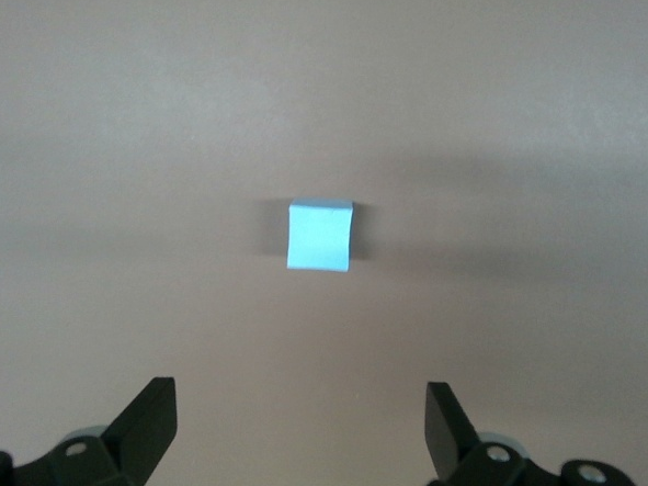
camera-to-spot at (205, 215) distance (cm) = 45.6
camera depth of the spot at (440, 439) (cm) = 13.1
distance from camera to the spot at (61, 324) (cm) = 49.4
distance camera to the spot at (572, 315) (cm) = 46.6
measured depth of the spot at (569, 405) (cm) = 49.1
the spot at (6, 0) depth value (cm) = 41.4
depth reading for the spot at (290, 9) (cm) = 40.5
